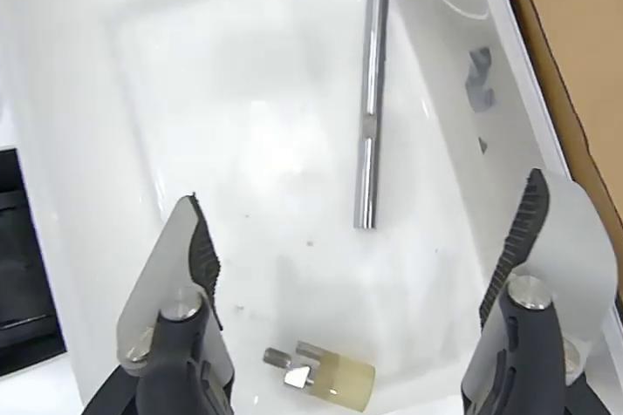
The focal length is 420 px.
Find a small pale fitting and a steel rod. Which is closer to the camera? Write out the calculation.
Small pale fitting: pixel (319, 374), depth ≈ 21.6 cm
Steel rod: pixel (370, 102), depth ≈ 24.6 cm
Comparison: 21.6 < 24.6
Closer to the camera: small pale fitting
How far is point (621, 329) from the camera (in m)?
0.156
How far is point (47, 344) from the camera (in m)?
0.563
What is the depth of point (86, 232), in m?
0.174
